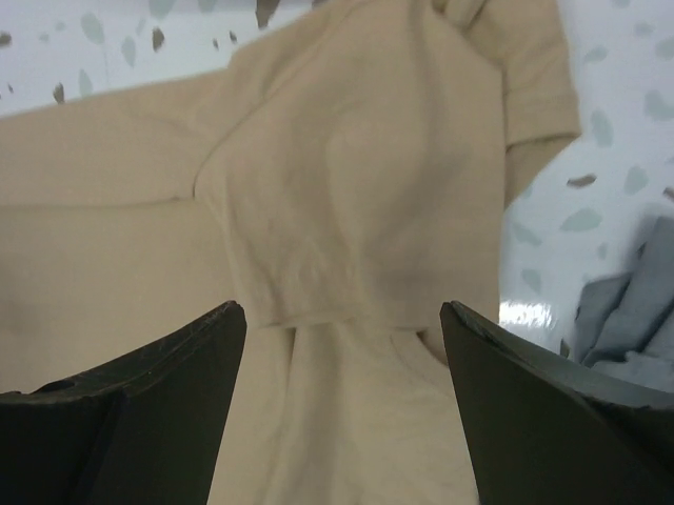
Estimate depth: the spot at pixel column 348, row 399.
It's roughly 27.8cm from the lens.
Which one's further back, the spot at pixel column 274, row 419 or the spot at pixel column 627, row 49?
the spot at pixel column 274, row 419
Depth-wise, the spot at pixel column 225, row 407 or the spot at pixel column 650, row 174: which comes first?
Closer: the spot at pixel column 225, row 407
